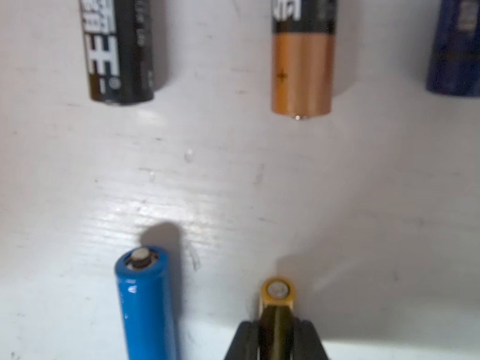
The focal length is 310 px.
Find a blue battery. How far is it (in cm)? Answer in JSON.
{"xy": [146, 331], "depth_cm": 8.6}
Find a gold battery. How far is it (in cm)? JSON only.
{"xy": [276, 293], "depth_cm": 8.6}
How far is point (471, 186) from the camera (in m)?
0.079
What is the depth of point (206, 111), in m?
0.078
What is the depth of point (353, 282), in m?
0.091
